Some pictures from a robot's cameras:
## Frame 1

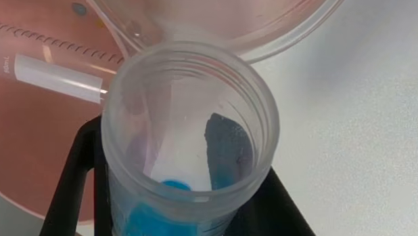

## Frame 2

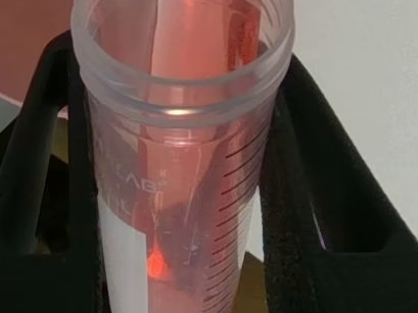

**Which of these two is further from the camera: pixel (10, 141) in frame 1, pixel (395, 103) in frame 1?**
In terms of distance to the camera, between pixel (10, 141) in frame 1 and pixel (395, 103) in frame 1 the larger belongs to pixel (10, 141) in frame 1.

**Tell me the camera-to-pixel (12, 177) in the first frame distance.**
The range from the camera to pixel (12, 177) in the first frame is 248mm.

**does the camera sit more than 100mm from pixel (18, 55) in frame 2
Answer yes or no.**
yes

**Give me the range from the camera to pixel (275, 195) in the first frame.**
Looking through the camera, pixel (275, 195) in the first frame is about 98mm away.

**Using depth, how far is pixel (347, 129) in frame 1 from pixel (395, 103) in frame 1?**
A straight line from pixel (347, 129) in frame 1 to pixel (395, 103) in frame 1 would be 25mm long.

